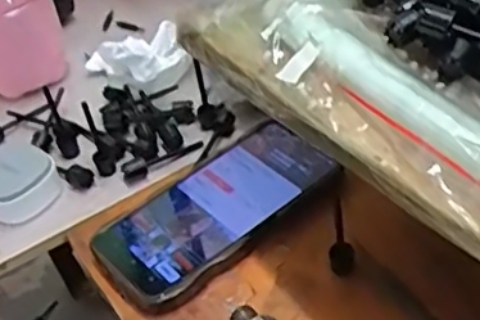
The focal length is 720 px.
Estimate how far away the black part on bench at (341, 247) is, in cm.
43.7
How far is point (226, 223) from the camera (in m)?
0.47
